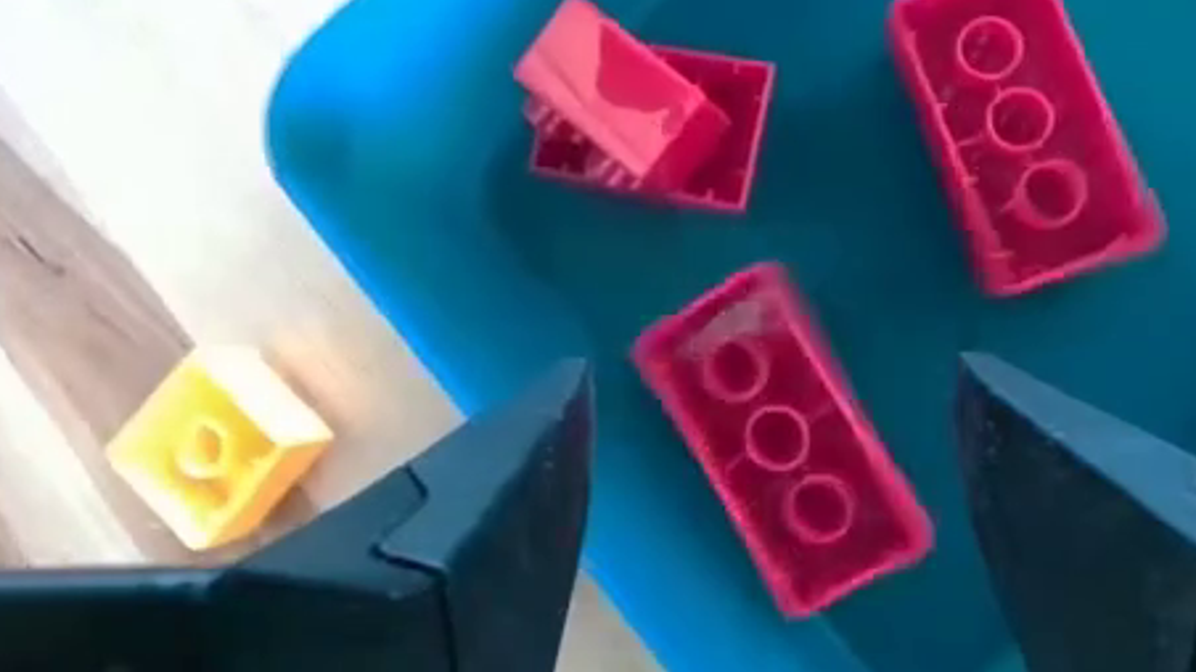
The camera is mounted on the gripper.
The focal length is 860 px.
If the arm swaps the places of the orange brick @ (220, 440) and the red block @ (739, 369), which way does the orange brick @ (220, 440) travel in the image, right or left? right
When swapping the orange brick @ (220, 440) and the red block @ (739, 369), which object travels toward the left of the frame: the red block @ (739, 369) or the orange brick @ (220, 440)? the red block
